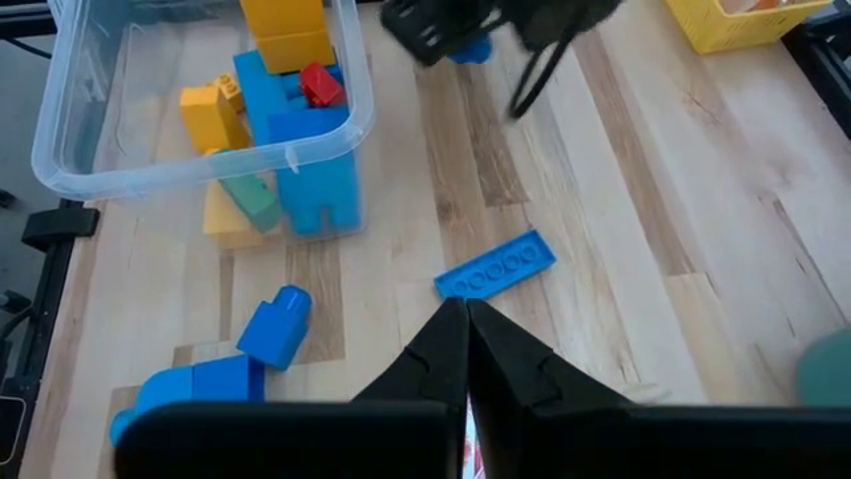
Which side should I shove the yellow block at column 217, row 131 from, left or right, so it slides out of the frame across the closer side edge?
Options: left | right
right
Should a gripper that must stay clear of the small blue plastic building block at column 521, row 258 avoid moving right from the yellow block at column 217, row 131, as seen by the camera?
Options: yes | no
yes
